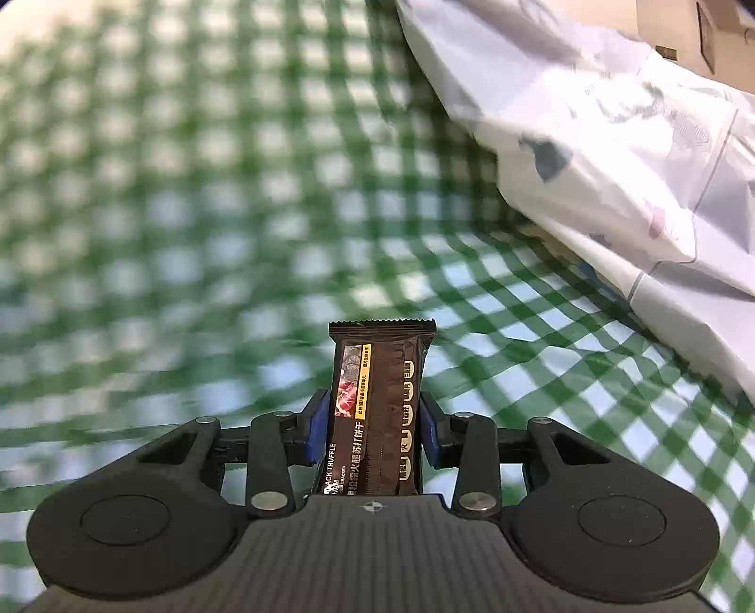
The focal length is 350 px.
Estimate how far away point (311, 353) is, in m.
0.32
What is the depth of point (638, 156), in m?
0.36
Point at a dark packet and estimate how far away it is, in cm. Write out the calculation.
Position in the image: (373, 443)
Edge pixels: (331, 403), (417, 410)
Apparent size = √((417 − 331)² + (410 − 403)²) = 86 px
True size ≈ 2.9 cm
Distance from the camera = focal length × true size ÷ apparent size = 350 × 2.9 ÷ 86 = 11.8 cm
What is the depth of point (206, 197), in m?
0.33
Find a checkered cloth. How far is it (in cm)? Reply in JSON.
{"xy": [221, 179], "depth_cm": 32.9}
